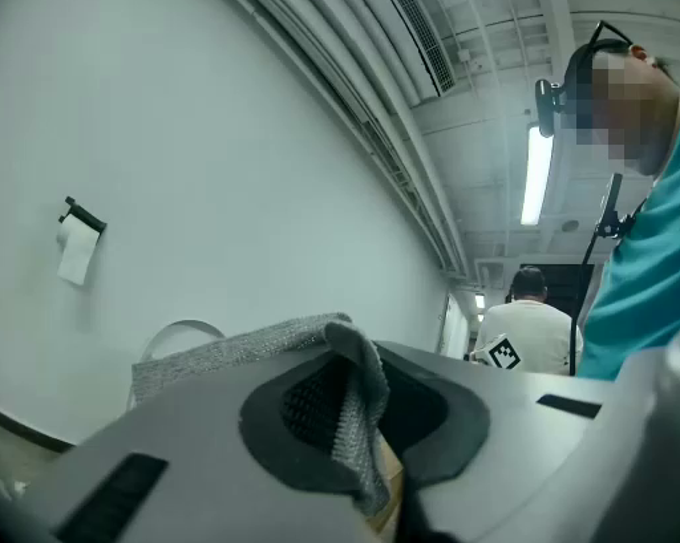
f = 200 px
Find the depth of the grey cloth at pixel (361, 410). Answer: Around 8.7 centimetres.
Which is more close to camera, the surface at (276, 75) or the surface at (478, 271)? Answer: The surface at (276, 75).
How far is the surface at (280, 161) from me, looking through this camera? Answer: Around 99.1 centimetres.
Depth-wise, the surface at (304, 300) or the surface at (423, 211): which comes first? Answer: The surface at (304, 300).
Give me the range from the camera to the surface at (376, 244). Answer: Around 170.7 centimetres.
